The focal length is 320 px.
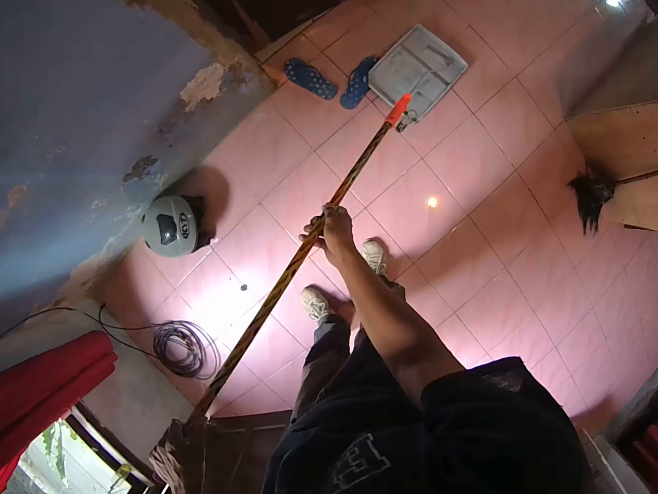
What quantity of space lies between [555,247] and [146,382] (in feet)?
6.692

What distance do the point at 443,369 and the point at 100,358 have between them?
1.376m

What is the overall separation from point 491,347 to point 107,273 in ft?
6.170

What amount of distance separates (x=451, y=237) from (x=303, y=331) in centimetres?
73.2

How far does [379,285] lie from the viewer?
1.593 ft

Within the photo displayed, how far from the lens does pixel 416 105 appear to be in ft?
3.651

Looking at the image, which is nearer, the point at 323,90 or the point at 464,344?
the point at 323,90

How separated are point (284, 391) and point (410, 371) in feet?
3.857

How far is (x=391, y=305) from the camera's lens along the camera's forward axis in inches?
17.95

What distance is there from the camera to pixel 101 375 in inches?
41.63

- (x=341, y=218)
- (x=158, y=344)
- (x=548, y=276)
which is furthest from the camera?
(x=158, y=344)

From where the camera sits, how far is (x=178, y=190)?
1.252 meters

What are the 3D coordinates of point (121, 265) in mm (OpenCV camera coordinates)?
(-1027, 109, 1357)

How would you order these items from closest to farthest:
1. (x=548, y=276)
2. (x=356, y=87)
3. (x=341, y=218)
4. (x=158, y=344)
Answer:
(x=341, y=218) < (x=356, y=87) < (x=548, y=276) < (x=158, y=344)

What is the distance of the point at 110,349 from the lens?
1120 mm

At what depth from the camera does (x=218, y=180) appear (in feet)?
4.052

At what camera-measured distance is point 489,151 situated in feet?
3.763

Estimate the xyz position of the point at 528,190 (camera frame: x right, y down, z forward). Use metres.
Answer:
(0.858, -0.231, 1.178)

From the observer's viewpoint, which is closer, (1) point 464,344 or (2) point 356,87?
(2) point 356,87

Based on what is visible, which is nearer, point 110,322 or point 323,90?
point 323,90

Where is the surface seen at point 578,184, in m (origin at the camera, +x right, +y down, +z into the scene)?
(1.103, -0.257, 1.091)

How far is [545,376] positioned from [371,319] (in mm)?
1519

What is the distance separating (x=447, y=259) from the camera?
1262 mm
